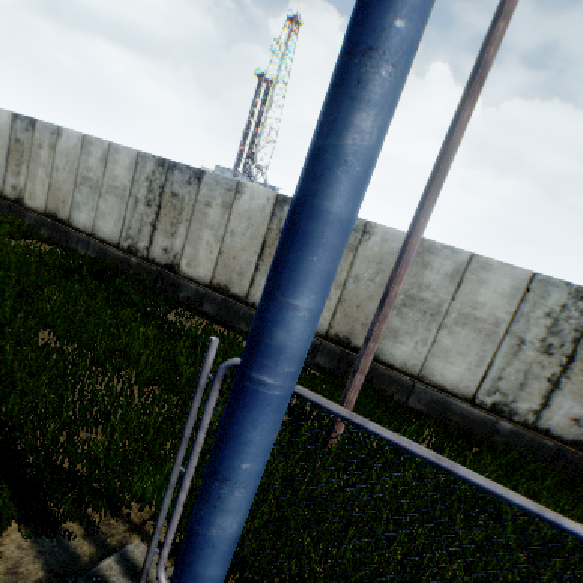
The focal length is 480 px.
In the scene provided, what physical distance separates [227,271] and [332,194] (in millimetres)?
11287

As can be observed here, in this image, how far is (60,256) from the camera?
13.8 meters

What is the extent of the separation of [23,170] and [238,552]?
16841mm

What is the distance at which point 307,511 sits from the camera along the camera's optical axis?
534 cm

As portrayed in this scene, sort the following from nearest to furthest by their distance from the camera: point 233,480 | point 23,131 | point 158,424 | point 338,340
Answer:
point 233,480 → point 158,424 → point 338,340 → point 23,131

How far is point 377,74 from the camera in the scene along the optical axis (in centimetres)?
208

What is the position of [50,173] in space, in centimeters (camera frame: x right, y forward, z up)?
(-812, 1631, 389)

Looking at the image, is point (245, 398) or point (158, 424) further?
point (158, 424)

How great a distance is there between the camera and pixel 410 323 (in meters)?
11.1

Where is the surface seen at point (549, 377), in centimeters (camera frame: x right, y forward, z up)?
(514, 996, -179)

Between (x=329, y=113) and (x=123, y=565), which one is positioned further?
(x=123, y=565)

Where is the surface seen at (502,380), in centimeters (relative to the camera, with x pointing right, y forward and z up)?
(439, 1030, -192)

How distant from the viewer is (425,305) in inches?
434

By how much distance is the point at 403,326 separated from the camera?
11.2 m

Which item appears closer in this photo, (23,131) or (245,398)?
(245,398)

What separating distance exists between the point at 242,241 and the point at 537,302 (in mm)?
7046

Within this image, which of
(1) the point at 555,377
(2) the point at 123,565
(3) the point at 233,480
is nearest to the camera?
(3) the point at 233,480

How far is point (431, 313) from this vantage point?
1096 centimetres

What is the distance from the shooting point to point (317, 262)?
7.18 feet

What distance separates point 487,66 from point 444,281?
508 centimetres

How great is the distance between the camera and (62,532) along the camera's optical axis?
4039 millimetres

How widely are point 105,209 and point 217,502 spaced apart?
47.4 feet

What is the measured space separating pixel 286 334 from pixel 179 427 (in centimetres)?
471
